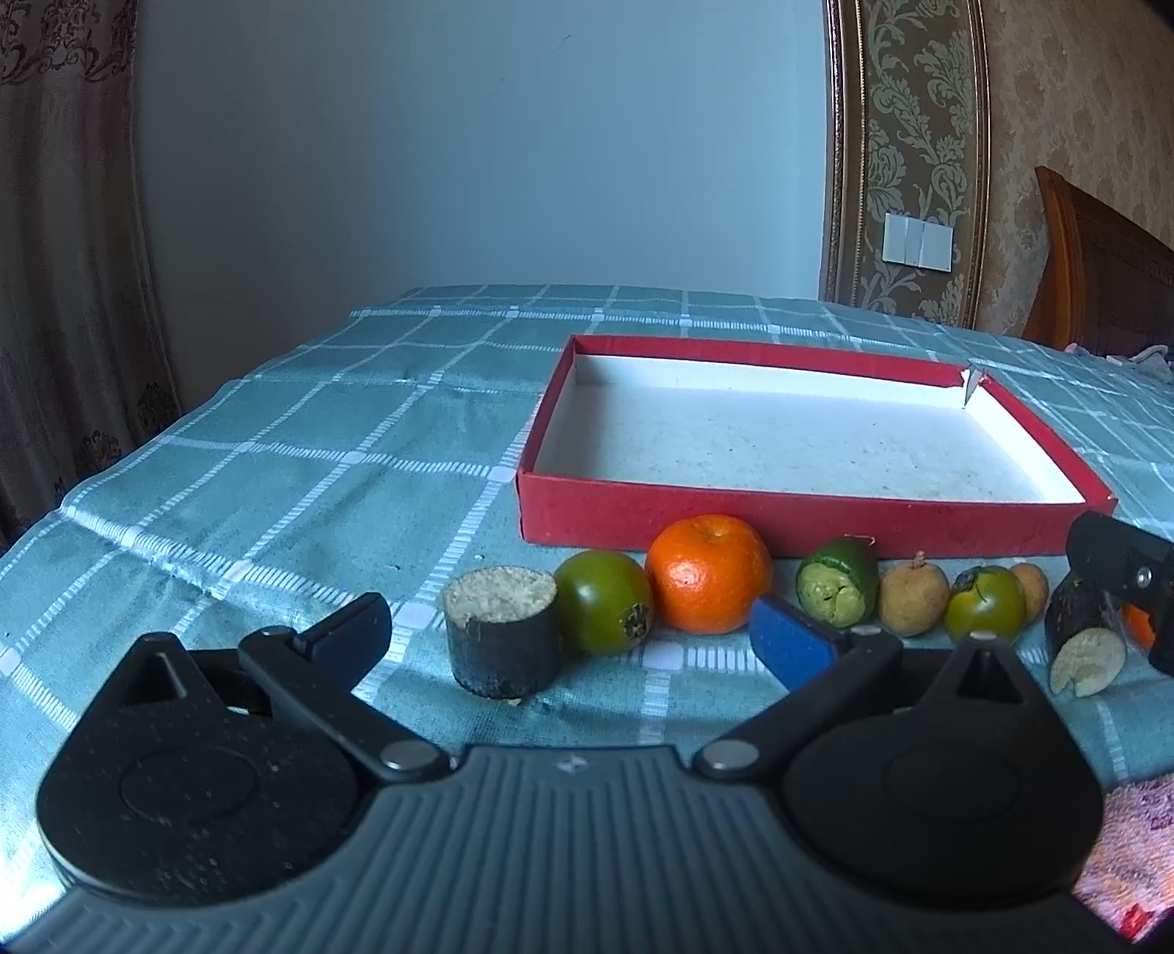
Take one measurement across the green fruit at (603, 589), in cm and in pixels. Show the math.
True size ≈ 3.3 cm
Edge pixels: (603, 550), (605, 653)
Size in pixels = √((605 − 603)² + (653 − 550)²) = 103 px
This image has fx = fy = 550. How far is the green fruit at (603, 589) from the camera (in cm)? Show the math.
Distance = focal length × true size / size in pixels = 550 × 3.3 / 103 = 17.6 cm
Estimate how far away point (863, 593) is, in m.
0.17
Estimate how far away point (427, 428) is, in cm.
32.5
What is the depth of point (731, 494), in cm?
19.4
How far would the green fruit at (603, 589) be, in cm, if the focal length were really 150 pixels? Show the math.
Distance = focal length × true size / size in pixels = 150 × 3.3 / 103 = 4.8 cm
